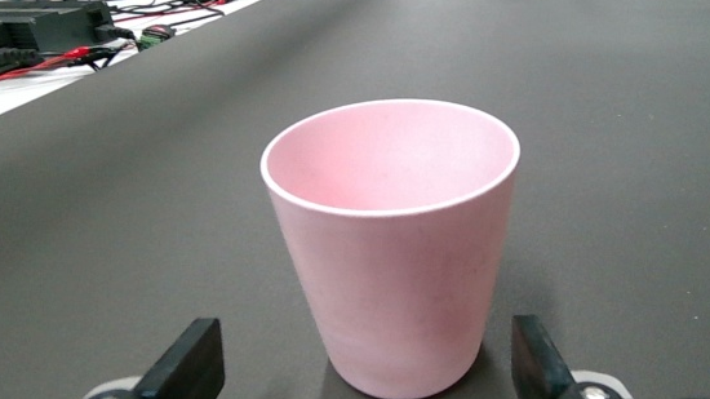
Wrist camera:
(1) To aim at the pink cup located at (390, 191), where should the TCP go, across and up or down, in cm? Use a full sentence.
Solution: The lateral and vertical move bringing the gripper in line with the pink cup is 0.6 cm to the right and 4.9 cm up.
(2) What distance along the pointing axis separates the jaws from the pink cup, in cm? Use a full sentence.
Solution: Along the tool axis, the pink cup sits beyond the tool tip by 2.9 cm.
